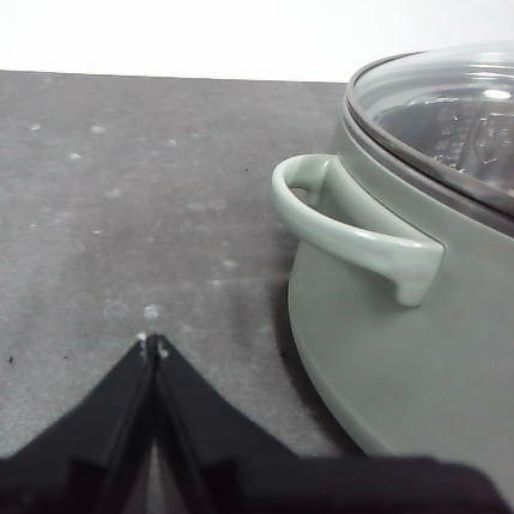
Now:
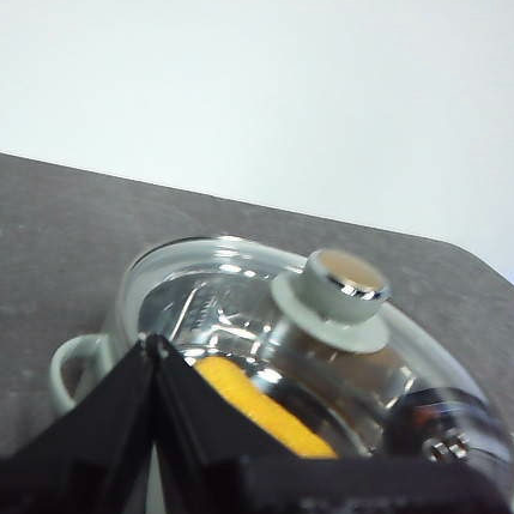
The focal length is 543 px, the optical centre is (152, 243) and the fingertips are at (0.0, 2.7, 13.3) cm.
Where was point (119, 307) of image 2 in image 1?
[349, 122]
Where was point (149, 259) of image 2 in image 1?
[373, 79]
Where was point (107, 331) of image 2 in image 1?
[338, 150]
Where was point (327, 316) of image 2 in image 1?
out of view
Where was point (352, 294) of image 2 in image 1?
out of view
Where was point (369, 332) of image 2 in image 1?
out of view
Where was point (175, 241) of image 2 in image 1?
[396, 58]
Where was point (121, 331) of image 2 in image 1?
[360, 146]
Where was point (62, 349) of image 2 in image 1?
[284, 167]
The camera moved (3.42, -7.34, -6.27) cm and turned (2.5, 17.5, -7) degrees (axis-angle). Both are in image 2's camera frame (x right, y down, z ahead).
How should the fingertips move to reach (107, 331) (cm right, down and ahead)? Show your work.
Match in image 1: (338, 150)
Lens distortion: small
Without the rotation = (338, 150) rotated by (-2.5, -17.5, 7) degrees = (173, 191)
Parallax in y = 191 - 331 = -140 px
Pixels from centre = 191 - 243 = -52 px
Depth = (focal length * move down - pixels from centre * move ahead) / parallax = (543 * (-7.34) - (-52) * (-6.27)) / (-140) = (-3985.62 - 326.04) / (-140) = -4311.66 / (-140) = 30.8 cm
Right of the camera = (x - centre x) * depth / focal length = (107 - 152) * 30.8 / 543 = -2.6 cm
Down from the camera = (y - centre y) * depth / focal length = (331 - 243) * 30.8 / 543 = 5.0 cm
Offset = (right, down, depth) - fingertips = (-2.6, 5.0, 30.8) - (0.0, 2.7, 13.3) = (-2.6, 2.3, 17.5) cm
Is that point where the fingertips would close? no
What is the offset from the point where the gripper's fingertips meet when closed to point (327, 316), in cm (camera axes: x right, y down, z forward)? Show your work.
Match in image 1: out of view, so can't triangulate
Depth by eye ≈ 29.4 cm
Right of the camera = (x - centre x) * depth / focal length = (327 - 152) * 29.4 / 543 = 9.5 cm
Down from the camera = (y - centre y) * depth / focal length = (316 - 243) * 29.4 / 543 = 4.0 cm
Offset = (right, down, depth) - fingertips = (9.5, 4.0, 29.4) - (0.0, 2.7, 13.3) = (9.5, 1.3, 16.1) cm
Is that point where the fingertips would close? no
